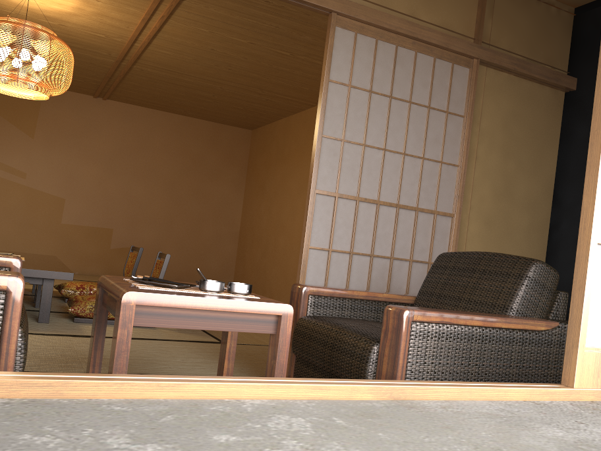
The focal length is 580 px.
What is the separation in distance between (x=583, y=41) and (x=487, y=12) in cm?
105

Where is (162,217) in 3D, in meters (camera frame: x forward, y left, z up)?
(8.63, 2.05, 0.12)

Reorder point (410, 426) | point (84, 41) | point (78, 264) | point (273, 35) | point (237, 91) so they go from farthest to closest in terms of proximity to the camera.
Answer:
point (78, 264)
point (237, 91)
point (84, 41)
point (273, 35)
point (410, 426)

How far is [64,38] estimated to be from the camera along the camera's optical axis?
5822 mm

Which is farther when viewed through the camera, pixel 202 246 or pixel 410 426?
pixel 202 246

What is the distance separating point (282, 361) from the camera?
184 centimetres

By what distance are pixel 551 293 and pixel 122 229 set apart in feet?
23.0

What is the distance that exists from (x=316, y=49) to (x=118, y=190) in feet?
14.0

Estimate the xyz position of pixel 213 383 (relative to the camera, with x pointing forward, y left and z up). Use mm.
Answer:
(1087, 164, -297)

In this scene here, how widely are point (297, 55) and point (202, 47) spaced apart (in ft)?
2.99

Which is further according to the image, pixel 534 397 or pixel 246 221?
pixel 246 221

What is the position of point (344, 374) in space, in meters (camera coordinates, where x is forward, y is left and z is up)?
(2.11, -0.16, -0.54)

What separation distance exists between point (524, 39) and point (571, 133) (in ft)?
2.79

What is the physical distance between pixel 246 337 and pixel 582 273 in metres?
3.07

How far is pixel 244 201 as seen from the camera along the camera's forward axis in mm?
9123

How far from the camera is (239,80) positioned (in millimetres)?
6575

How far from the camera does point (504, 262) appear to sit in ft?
8.08

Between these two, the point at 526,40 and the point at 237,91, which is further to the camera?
the point at 237,91

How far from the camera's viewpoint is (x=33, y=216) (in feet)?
25.8

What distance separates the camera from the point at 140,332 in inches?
155

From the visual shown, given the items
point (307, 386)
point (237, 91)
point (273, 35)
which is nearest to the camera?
point (307, 386)

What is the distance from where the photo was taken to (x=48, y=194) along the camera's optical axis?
7945mm

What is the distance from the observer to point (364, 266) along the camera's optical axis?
12.4 ft
